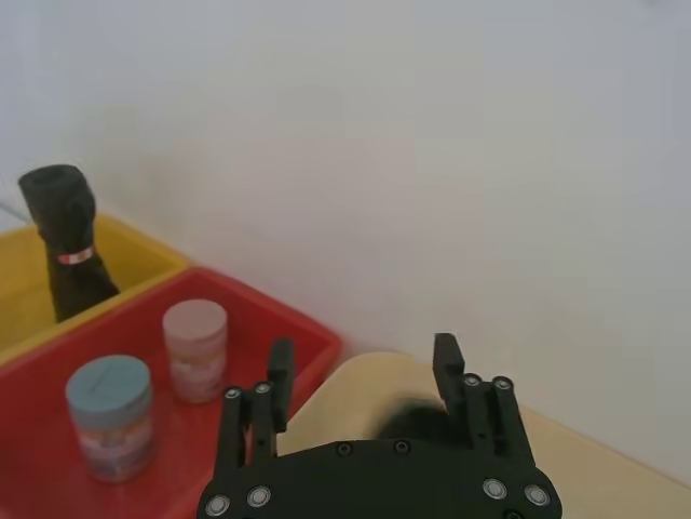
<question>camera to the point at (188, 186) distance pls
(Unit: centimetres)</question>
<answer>The camera is 40.7 cm from the point at (188, 186).</answer>
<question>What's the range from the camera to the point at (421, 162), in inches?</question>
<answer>11.2 in, roughly.</answer>
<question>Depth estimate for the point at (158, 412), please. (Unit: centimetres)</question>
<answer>It's roughly 35.5 cm from the lens.</answer>
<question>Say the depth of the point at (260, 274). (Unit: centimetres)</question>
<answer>The depth is 40.6 cm.</answer>
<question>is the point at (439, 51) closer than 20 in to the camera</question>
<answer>Yes.</answer>
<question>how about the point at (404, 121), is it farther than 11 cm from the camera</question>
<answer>Yes.</answer>
